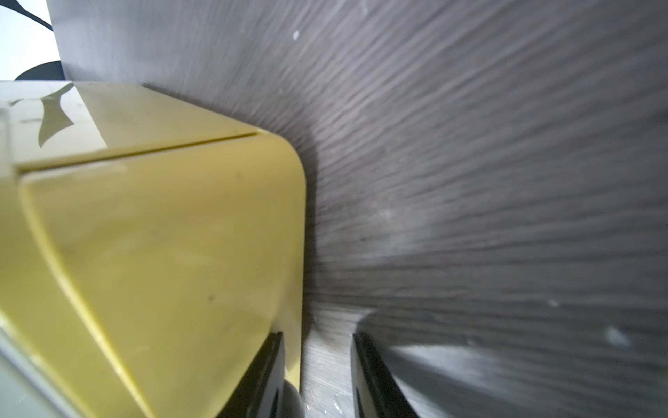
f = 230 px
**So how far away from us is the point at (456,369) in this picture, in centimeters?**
Looks like 6.7 centimeters.

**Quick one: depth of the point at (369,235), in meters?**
0.073 meters, roughly.

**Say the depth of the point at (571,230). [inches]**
1.6 inches, roughly.

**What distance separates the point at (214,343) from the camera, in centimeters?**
The camera is 7.7 centimeters from the point at (214,343).

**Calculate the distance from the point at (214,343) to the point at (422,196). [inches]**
Looks like 3.1 inches.

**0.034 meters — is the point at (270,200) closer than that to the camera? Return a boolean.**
false

